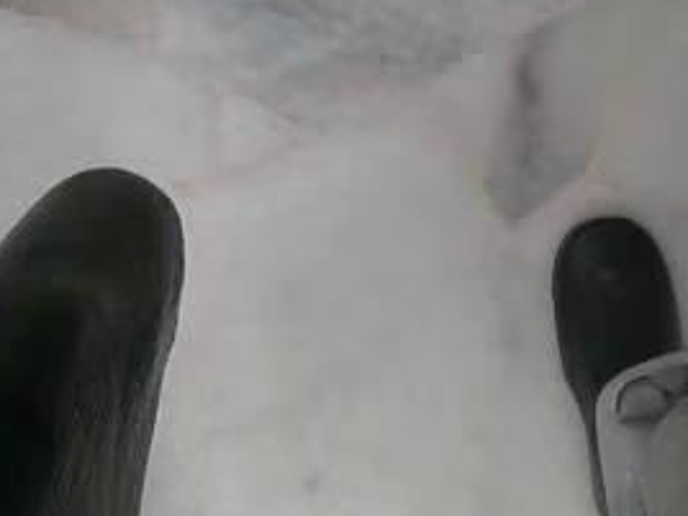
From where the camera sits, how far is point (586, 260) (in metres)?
0.603

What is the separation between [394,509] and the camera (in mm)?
656

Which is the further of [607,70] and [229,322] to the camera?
[229,322]

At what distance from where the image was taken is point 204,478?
67.1 cm

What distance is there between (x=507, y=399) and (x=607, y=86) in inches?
7.70

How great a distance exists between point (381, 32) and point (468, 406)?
0.758ft

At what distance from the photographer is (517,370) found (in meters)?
0.633

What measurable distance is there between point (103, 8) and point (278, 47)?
0.110 metres

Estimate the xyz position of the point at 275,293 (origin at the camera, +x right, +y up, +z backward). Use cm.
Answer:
(-4.1, -2.1, -64.8)

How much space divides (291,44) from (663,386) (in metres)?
0.396

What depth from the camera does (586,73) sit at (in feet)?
1.973

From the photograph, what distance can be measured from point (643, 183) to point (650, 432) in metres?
0.352

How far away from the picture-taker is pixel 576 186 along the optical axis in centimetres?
61.1

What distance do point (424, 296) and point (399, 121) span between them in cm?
10.6

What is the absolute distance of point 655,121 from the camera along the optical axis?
59.9 centimetres

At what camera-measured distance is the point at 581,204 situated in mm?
612

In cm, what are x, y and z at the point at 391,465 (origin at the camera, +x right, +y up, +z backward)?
(3.0, -12.6, -65.2)

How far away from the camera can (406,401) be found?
64.5cm

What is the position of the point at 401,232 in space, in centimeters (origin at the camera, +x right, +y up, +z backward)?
(3.5, 1.6, -63.1)
